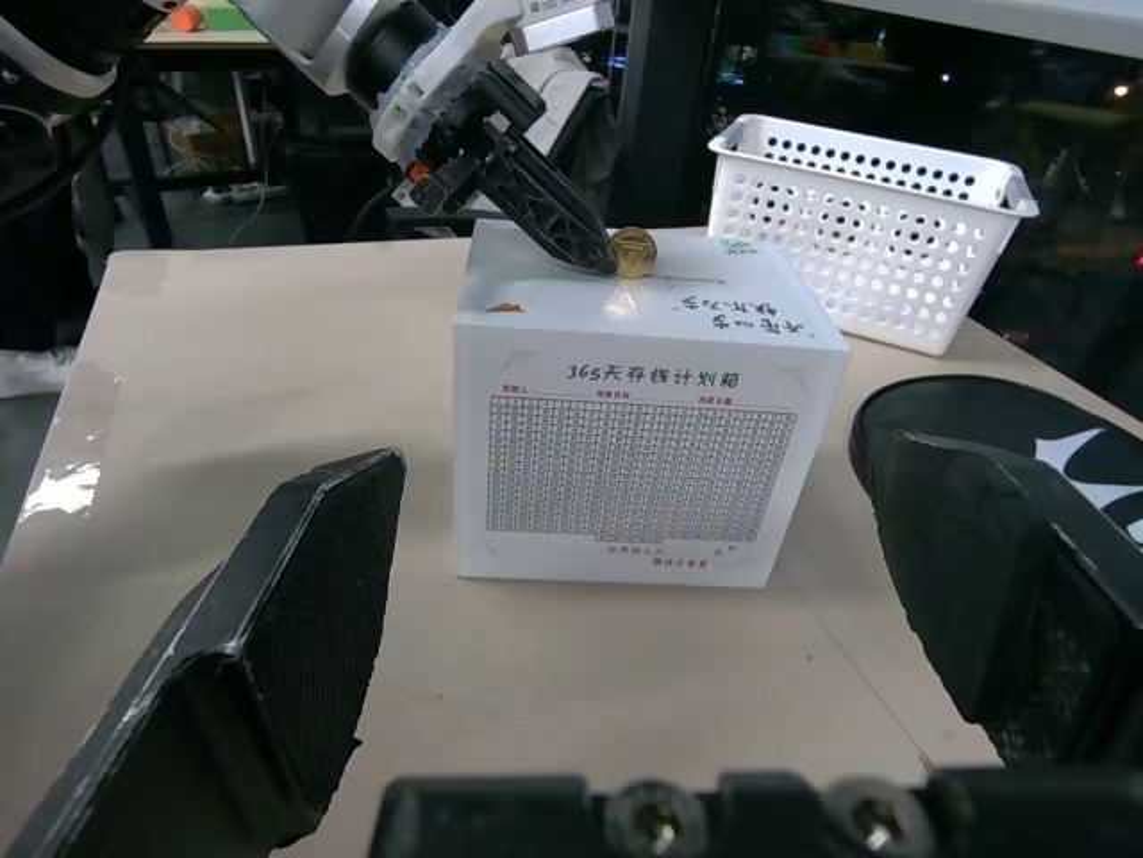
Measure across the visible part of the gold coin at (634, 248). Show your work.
True size ≈ 2.2 cm
Opposite edges: (634, 227), (634, 276)
Size in the image = 276 − 227 = 49 px
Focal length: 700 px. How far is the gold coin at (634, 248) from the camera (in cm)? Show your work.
Distance = focal length × true size ÷ size in the image = 700 × 2.2 ÷ 49 = 31.4 cm
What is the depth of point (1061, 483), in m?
0.071
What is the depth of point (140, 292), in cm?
55.7
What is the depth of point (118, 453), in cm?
40.0
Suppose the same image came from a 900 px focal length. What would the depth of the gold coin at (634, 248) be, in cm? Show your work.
Distance = focal length × true size ÷ size in the image = 900 × 2.2 ÷ 49 = 40.4 cm
